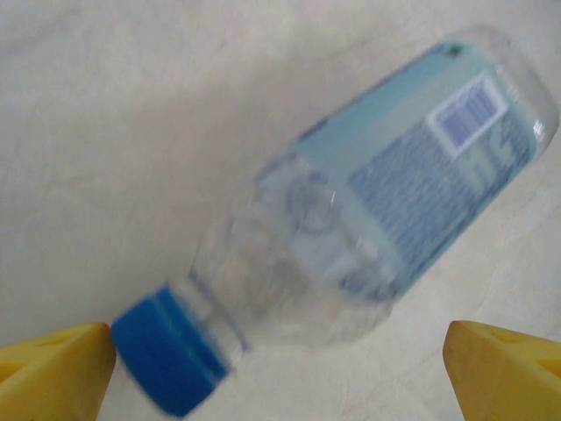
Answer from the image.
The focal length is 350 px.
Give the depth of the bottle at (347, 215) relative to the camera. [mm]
86
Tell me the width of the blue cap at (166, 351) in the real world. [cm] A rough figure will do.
2
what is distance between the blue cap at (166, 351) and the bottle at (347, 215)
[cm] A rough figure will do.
5
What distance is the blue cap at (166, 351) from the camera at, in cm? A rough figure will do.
8
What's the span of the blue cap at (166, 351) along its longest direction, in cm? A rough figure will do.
3
